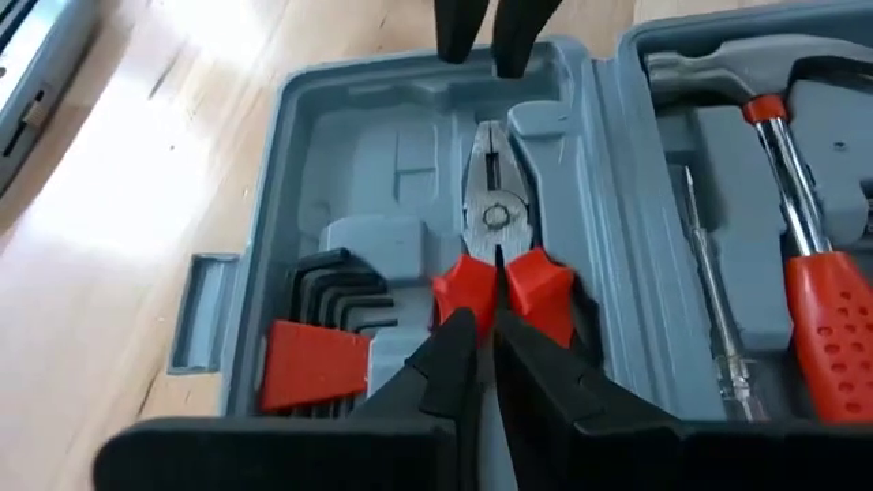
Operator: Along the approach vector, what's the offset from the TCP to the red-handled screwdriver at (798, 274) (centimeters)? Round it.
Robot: Roughly 2 cm ahead of the tips.
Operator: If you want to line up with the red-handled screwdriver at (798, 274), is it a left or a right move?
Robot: Looks like right.
